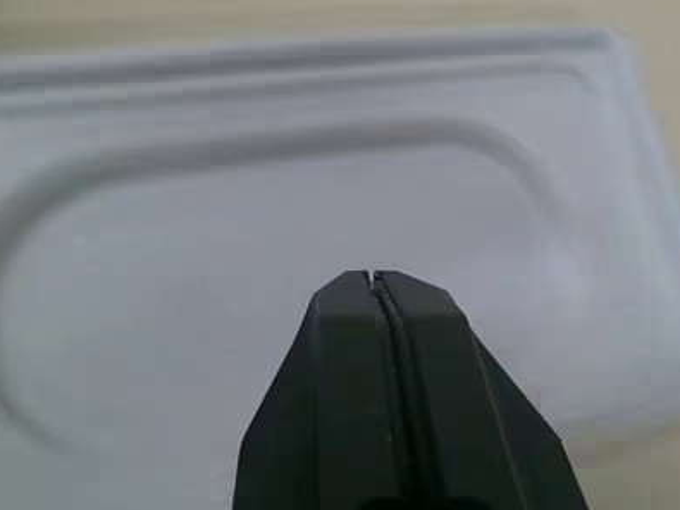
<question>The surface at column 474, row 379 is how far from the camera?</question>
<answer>6.9 cm</answer>
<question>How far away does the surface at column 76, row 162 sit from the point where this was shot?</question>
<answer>13.3 cm</answer>
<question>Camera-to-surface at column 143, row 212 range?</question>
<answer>13.4 cm</answer>
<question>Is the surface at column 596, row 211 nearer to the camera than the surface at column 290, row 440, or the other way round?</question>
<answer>the surface at column 290, row 440</answer>
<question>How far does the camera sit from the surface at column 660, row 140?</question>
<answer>17.3 cm</answer>
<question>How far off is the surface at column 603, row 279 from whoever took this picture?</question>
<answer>15.7 cm</answer>
